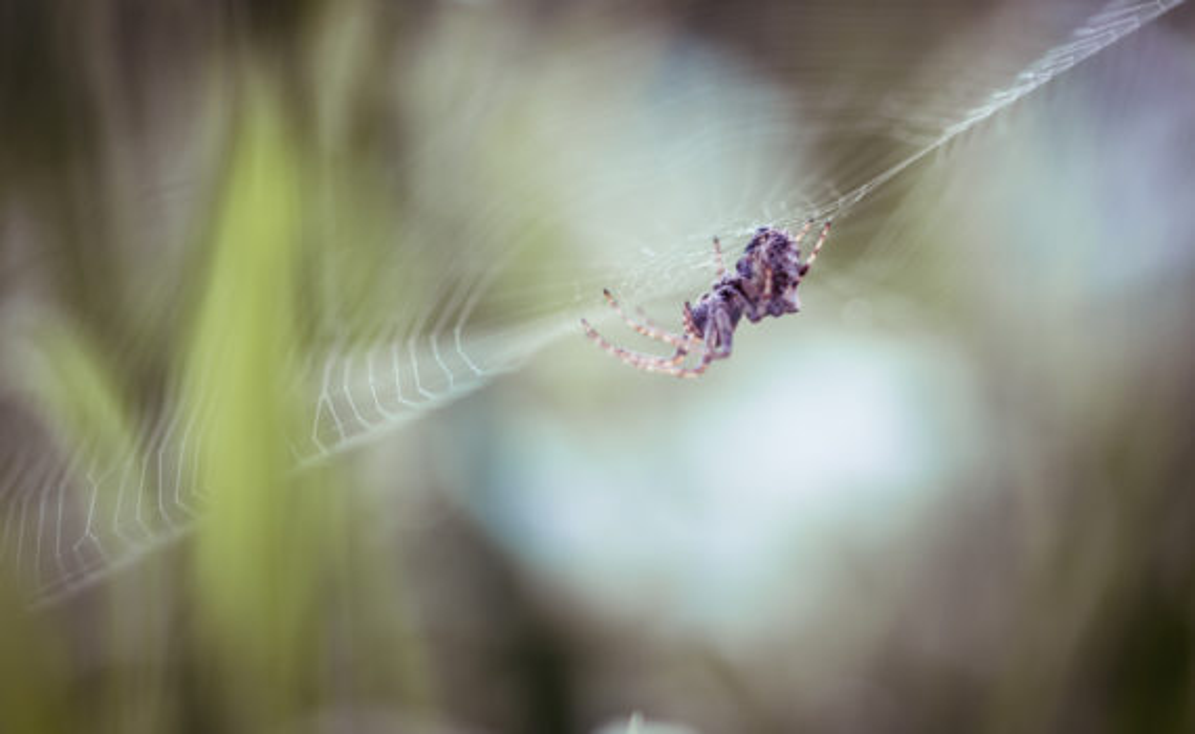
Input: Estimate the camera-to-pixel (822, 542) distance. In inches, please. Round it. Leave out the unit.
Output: 4
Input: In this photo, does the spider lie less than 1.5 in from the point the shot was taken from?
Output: No
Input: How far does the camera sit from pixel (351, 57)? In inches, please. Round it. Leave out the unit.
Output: 4
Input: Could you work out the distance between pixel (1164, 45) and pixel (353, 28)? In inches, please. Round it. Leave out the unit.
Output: 2
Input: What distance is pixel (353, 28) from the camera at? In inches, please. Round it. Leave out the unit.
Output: 4
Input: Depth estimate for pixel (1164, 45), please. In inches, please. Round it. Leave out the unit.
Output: 4
